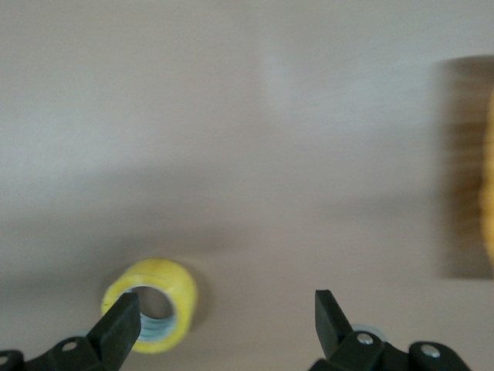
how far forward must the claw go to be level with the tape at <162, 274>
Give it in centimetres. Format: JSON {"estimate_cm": 19.8}
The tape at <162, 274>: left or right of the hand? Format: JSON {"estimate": "left"}
